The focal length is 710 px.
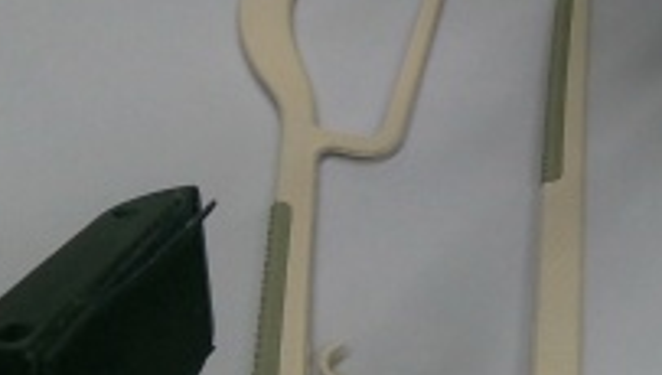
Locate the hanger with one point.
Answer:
(285,66)

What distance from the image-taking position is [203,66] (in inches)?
9.14

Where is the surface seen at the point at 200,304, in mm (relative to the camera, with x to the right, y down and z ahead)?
(-16, 15, 93)

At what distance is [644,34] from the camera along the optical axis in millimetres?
243

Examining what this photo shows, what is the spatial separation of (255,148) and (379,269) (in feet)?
0.177

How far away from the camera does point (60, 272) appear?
76 mm

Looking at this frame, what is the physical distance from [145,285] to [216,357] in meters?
0.095

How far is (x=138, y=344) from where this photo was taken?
79mm

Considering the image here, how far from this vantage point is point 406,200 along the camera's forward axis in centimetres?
19.8

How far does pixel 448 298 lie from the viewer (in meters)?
0.178

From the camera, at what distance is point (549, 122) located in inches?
8.42

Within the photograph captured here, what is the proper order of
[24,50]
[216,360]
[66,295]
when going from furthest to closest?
[24,50] → [216,360] → [66,295]

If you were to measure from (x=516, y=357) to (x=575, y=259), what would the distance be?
0.034m

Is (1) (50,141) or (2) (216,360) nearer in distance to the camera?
(2) (216,360)

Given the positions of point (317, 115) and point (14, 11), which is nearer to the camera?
point (317, 115)

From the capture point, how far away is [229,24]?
0.245m

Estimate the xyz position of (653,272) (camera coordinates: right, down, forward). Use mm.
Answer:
(87, 23, 181)

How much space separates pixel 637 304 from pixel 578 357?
0.080 ft
